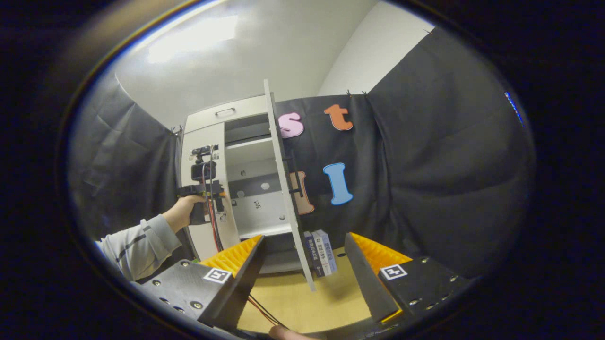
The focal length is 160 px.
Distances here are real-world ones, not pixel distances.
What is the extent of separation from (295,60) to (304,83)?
0.664m

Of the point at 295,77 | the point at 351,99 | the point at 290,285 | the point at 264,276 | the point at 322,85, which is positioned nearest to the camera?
the point at 290,285

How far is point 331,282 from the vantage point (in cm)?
54.1

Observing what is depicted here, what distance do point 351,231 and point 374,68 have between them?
163.0 centimetres

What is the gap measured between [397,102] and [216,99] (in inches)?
102.38

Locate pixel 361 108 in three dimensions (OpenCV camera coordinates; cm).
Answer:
(48.6, -62.2, 110.7)

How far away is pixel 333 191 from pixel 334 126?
0.552 metres

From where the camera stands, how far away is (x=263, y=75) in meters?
1.834

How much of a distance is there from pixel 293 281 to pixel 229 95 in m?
2.832

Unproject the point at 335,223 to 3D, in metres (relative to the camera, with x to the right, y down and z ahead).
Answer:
(0.223, 0.400, 1.004)

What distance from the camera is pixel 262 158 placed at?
92.6 centimetres

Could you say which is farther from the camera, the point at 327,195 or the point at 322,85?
the point at 322,85

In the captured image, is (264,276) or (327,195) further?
(327,195)

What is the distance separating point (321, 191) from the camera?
102.4cm

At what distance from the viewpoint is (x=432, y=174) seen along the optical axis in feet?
2.091

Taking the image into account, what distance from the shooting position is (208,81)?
1502mm

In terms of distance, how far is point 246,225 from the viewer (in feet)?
2.835

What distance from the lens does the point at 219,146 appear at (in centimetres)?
62.3

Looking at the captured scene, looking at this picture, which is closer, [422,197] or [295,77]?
[422,197]

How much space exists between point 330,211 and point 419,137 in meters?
0.814

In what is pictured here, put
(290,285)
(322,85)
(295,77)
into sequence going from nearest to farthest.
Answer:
(290,285) → (295,77) → (322,85)

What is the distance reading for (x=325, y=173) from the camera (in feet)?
3.398

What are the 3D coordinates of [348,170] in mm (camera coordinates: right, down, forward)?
(319, -25, 1046)
